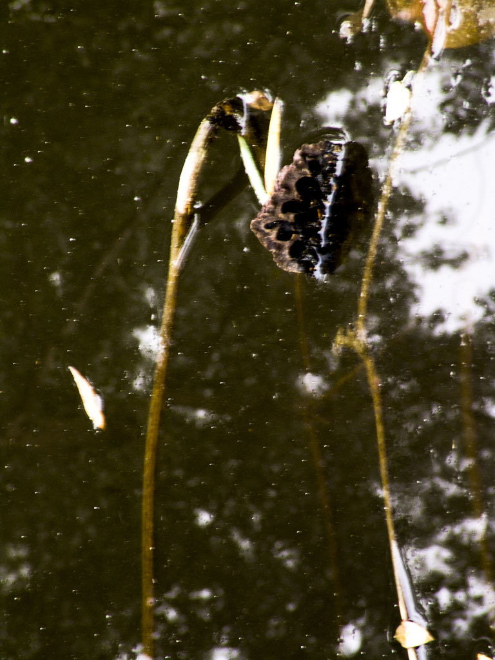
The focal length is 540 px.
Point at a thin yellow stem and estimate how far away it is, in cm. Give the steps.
Location: (169, 313)
Opposite edges: (145, 650), (220, 104)
Span in the image = √((220 - 145)² + (650 - 104)²) = 551 px
Real span ≈ 34.2 cm
Distance = focal length × real span / span in the image = 540 × 34.2 / 551 = 33.5 cm
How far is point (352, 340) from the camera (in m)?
0.340
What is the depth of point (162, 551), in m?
0.336
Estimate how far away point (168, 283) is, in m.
0.337
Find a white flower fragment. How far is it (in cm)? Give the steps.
Location: (89, 399)
Opposite edges: (74, 367), (104, 428)
Span in the image = √((104 - 74)² + (428 - 367)²) = 68 px
Real span ≈ 4.2 cm
Distance = focal length × real span / span in the image = 540 × 4.2 / 68 = 33.4 cm
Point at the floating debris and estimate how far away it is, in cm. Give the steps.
Location: (317, 208)
Opposite edges: (283, 269), (352, 142)
Span in the image = √((352 - 283)² + (269 - 142)²) = 145 px
Real span ≈ 8.9 cm
Distance = focal length × real span / span in the image = 540 × 8.9 / 145 = 33.1 cm
